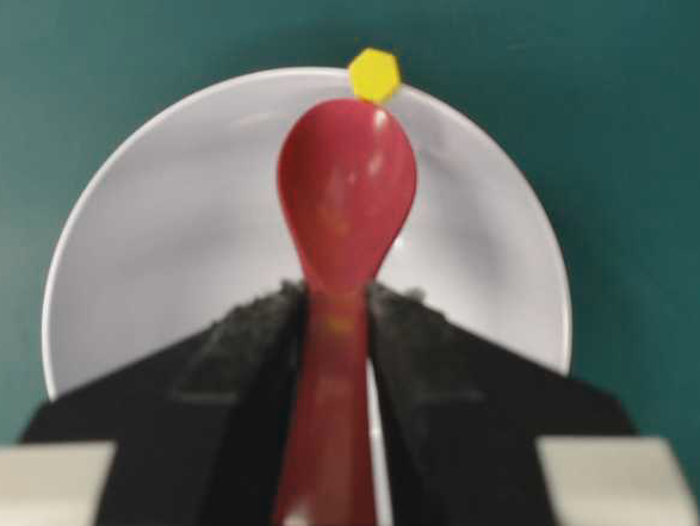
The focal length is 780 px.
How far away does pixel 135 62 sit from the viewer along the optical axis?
1.068ft

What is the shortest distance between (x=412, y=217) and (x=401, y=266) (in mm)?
18

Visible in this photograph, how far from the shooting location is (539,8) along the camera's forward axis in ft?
1.078

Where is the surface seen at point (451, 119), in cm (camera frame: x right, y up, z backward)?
(3.2, 4.5, -24.7)

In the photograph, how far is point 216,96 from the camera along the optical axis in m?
0.251

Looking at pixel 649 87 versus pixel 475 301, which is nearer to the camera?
pixel 475 301

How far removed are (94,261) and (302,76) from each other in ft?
0.292

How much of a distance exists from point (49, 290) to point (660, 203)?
0.750ft

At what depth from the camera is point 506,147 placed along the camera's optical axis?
1.033 ft

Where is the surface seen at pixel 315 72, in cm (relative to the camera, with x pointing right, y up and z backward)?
(-1.1, 6.1, -24.9)

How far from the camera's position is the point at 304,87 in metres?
0.255

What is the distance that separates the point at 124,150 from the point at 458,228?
0.115 m

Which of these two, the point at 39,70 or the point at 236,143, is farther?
the point at 39,70

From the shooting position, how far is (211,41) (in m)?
0.328

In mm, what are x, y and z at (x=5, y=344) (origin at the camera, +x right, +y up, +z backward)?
(-133, -31, -298)

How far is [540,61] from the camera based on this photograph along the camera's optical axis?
323 millimetres

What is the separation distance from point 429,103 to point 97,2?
0.169m

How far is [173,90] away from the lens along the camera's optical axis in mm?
322

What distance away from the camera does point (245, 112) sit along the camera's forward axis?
10.30 inches

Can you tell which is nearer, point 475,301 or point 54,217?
point 475,301

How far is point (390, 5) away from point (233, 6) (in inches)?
2.63
